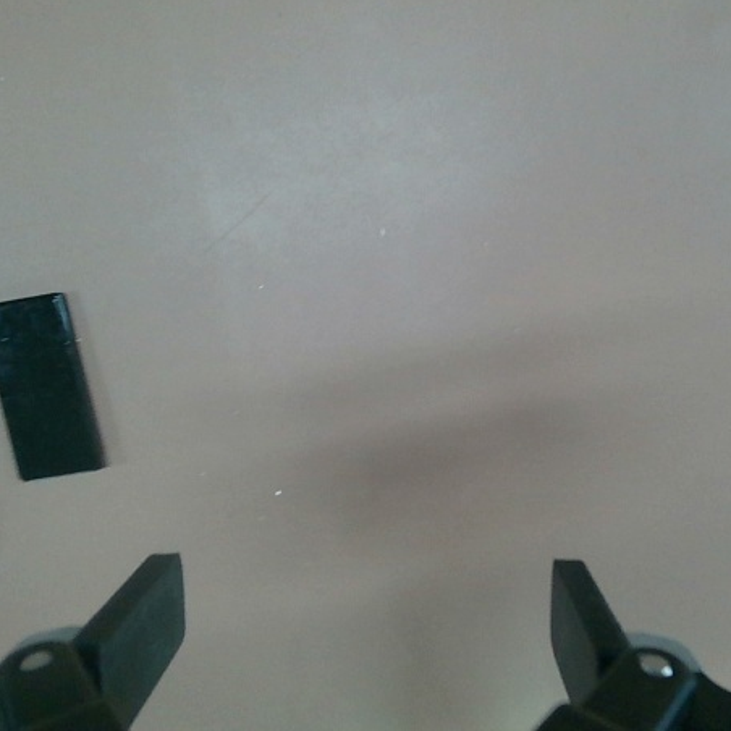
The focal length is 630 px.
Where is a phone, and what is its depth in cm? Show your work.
Pixel: (28, 333)
Opposite edges: (19, 299), (64, 475)
Apparent size = √((64 − 19)² + (475 − 299)²) = 182 px
True size ≈ 15.7 cm
Distance = focal length × true size / apparent size = 630 × 15.7 / 182 = 54.3 cm
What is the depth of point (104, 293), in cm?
53.2
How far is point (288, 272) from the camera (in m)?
0.54
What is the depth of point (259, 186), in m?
0.53
